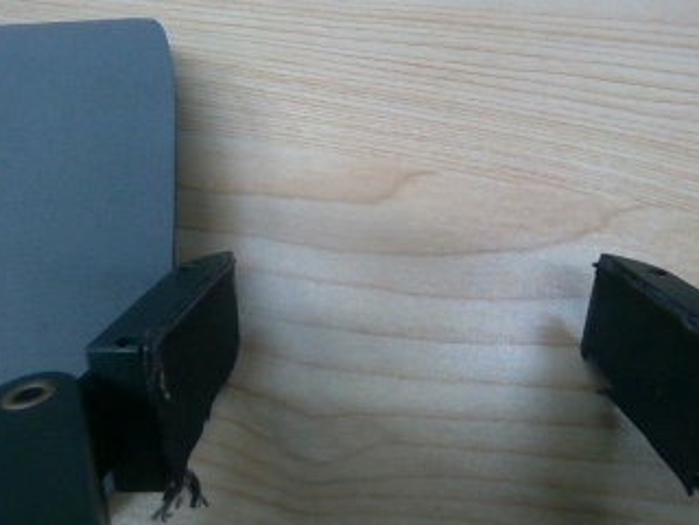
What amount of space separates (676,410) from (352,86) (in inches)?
4.66

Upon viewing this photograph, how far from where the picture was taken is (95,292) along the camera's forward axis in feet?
0.370

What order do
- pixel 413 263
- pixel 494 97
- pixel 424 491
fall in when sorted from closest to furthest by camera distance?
pixel 424 491 → pixel 413 263 → pixel 494 97

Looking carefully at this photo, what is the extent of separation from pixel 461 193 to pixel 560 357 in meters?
0.049

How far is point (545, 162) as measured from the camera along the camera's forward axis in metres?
0.131

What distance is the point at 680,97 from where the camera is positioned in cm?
14.0

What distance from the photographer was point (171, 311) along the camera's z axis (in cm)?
7.2

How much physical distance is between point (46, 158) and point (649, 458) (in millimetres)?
163

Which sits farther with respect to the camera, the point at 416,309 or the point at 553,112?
the point at 553,112

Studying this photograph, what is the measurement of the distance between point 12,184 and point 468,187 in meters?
0.121

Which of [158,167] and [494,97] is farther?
[494,97]

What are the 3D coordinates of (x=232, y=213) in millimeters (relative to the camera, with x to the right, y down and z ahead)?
(-31, -13, 128)

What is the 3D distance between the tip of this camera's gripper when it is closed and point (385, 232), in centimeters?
1.8

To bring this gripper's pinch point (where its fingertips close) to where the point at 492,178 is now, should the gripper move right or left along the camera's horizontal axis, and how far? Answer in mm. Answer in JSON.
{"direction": "right", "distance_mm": 27}

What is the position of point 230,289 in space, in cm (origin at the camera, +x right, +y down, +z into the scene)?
(-2.2, 0.5, 9.0)

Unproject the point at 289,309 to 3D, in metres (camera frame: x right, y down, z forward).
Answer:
(-0.014, 0.011, 0.116)

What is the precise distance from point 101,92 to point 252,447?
10.3cm

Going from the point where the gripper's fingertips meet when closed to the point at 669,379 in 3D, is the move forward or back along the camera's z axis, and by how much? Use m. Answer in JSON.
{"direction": "back", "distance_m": 0.042}

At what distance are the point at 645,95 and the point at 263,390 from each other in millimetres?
140

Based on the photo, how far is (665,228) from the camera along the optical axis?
0.396ft

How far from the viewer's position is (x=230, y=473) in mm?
101

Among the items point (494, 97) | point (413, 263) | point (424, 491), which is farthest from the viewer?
point (494, 97)

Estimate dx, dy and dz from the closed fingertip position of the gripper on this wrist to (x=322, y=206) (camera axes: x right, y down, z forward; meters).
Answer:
(-0.020, -0.021, 0.016)

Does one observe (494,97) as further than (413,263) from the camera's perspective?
Yes

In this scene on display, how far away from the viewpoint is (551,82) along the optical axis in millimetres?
144

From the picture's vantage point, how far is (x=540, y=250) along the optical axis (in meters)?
0.120

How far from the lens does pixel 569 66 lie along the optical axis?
5.79 inches
